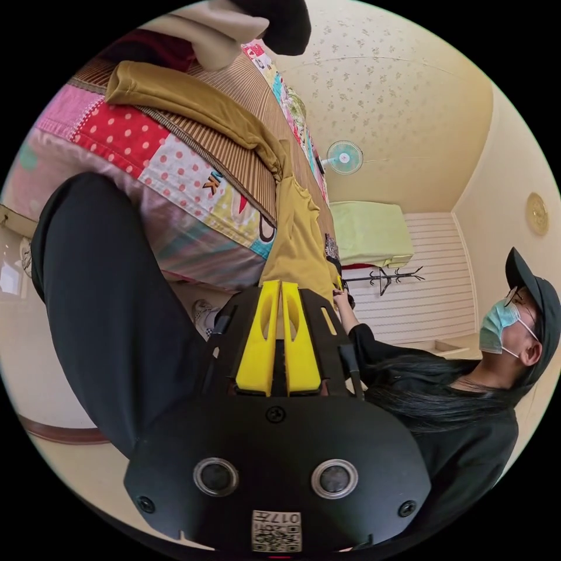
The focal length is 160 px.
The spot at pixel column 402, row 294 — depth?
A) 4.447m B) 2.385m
B)

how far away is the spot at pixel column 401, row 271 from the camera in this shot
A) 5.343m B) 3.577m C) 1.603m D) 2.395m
D)

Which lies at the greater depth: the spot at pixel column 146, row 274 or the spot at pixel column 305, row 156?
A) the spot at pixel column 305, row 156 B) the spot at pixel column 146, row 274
A)

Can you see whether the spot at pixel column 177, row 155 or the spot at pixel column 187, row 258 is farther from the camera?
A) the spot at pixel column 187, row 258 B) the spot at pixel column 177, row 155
A)

